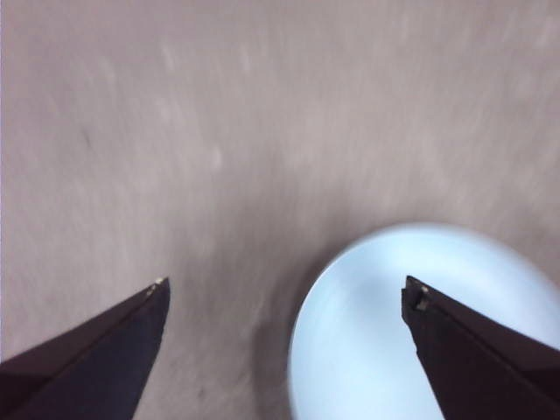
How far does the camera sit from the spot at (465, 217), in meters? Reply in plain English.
In this image, the depth of the spot at (465, 217) is roughly 0.334 meters.
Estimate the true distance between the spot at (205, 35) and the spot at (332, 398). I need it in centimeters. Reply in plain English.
Measured point to point, the spot at (205, 35) and the spot at (332, 398) are 37.8 centimeters apart.
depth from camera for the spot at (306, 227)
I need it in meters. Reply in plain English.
The camera sees the spot at (306, 227) at a depth of 0.330 meters.
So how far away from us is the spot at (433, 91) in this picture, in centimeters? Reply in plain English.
The range from the camera to the spot at (433, 91) is 39.8 centimeters.
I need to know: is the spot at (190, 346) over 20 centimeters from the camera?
yes
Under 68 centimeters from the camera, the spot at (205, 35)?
yes
